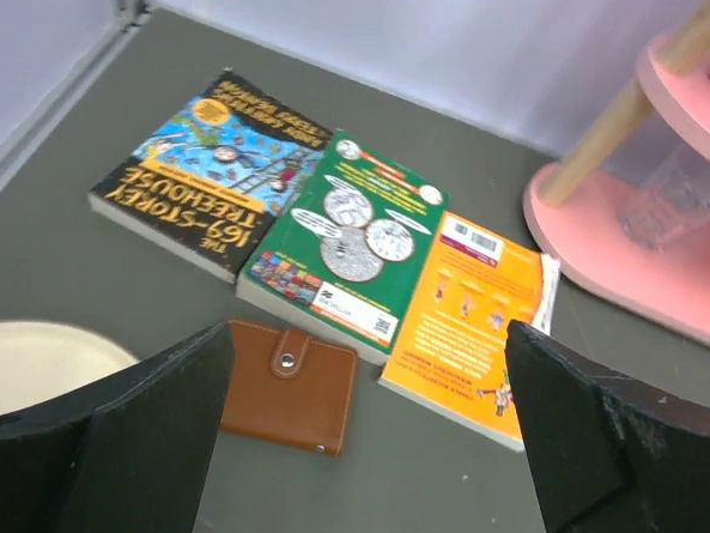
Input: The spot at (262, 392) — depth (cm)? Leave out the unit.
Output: 32.6
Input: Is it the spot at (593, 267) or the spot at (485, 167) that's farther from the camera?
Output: spot at (485, 167)
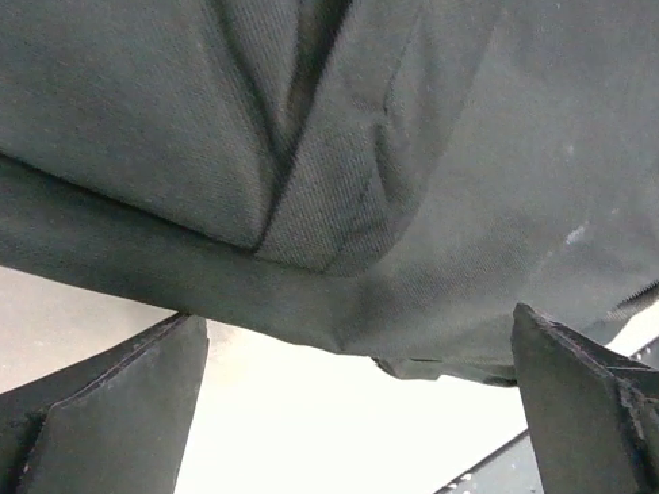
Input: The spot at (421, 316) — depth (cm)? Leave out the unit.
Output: 18.0
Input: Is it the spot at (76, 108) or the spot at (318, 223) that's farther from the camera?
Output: spot at (318, 223)
